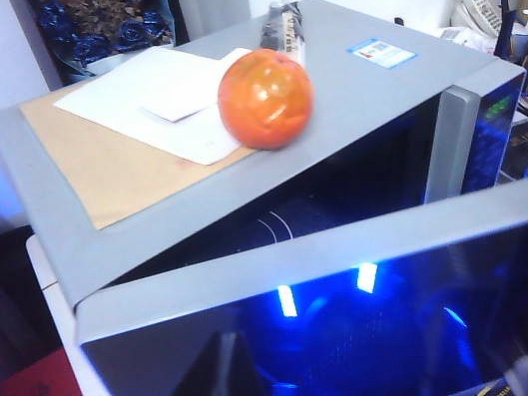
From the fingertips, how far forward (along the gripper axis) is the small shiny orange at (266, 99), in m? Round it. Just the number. 0.25
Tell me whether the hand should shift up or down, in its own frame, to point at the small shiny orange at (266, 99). down
